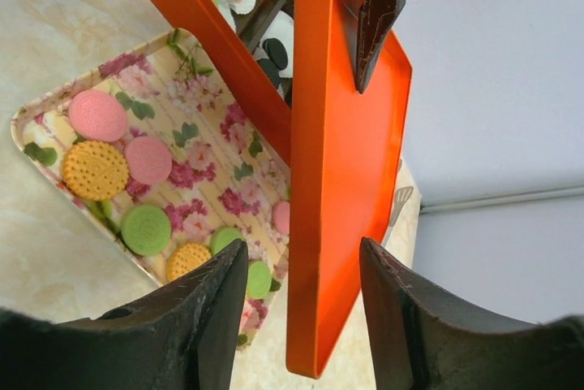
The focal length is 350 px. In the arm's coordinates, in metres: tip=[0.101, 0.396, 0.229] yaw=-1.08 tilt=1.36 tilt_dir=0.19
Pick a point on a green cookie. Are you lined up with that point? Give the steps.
Green cookie: pixel (147, 229)
Spot straight below the gripper: (78, 277)
Error right in the picture ~ 0.041 m
Error up in the picture ~ 0.044 m
Picture right, in the arm's axes = (cos(yaw), sin(yaw)) = (cos(-1.08), sin(-1.08)) = (0.471, -0.882)
Picture up, in the arm's axes = (-sin(yaw), cos(yaw)) = (0.882, 0.471)
Move = error right * picture right + error up * picture up = 0.041 * (0.471, -0.882) + 0.044 * (0.882, 0.471) = (0.058, -0.015) m
Goal = tip + move = (0.101, 0.396) + (0.058, -0.015) = (0.159, 0.381) m
Length of the move = sqrt(0.058**2 + (-0.015)**2) = 0.060 m
Lined up (within 0.02 m)? 0.060 >= 0.02, so no
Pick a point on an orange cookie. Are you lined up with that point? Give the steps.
Orange cookie: pixel (94, 164)
Spot straight below the gripper: (78, 277)
Error right in the picture ~ -0.012 m (measured parallel to the ground, though from here the point appears right of the landing spot)
Error up in the picture ~ 0.085 m
Picture right, in the arm's axes = (cos(yaw), sin(yaw)) = (cos(-1.08), sin(-1.08)) = (0.471, -0.882)
Picture up, in the arm's axes = (-sin(yaw), cos(yaw)) = (0.882, 0.471)
Move = error right * picture right + error up * picture up = -0.012 * (0.471, -0.882) + 0.085 * (0.882, 0.471) = (0.069, 0.051) m
Goal = tip + move = (0.101, 0.396) + (0.069, 0.051) = (0.170, 0.447) m
Length of the move = sqrt(0.069**2 + 0.051**2) = 0.086 m
Lined up (within 0.02 m)? 0.086 >= 0.02, so no
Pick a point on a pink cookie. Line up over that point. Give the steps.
Pink cookie: pixel (96, 114)
Spot straight below the gripper: (78, 277)
Error right in the picture ~ -0.018 m (measured parallel to the ground, though from here the point appears right of the landing spot)
Error up in the picture ~ 0.129 m
Picture right, in the arm's axes = (cos(yaw), sin(yaw)) = (cos(-1.08), sin(-1.08)) = (0.471, -0.882)
Picture up, in the arm's axes = (-sin(yaw), cos(yaw)) = (0.882, 0.471)
Move = error right * picture right + error up * picture up = -0.018 * (0.471, -0.882) + 0.129 * (0.882, 0.471) = (0.105, 0.077) m
Goal = tip + move = (0.101, 0.396) + (0.105, 0.077) = (0.206, 0.473) m
Length of the move = sqrt(0.105**2 + 0.077**2) = 0.130 m
Lined up already (within 0.02 m)? 0.130 >= 0.02, so no
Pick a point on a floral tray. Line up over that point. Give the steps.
Floral tray: pixel (223, 188)
Spot straight below the gripper: (78, 277)
Error right in the picture ~ 0.124 m
Error up in the picture ~ 0.109 m
Picture right, in the arm's axes = (cos(yaw), sin(yaw)) = (cos(-1.08), sin(-1.08)) = (0.471, -0.882)
Picture up, in the arm's axes = (-sin(yaw), cos(yaw)) = (0.882, 0.471)
Move = error right * picture right + error up * picture up = 0.124 * (0.471, -0.882) + 0.109 * (0.882, 0.471) = (0.155, -0.058) m
Goal = tip + move = (0.101, 0.396) + (0.155, -0.058) = (0.256, 0.338) m
Length of the move = sqrt(0.155**2 + (-0.058)**2) = 0.165 m
Lined up already (within 0.02 m)? 0.165 >= 0.02, so no
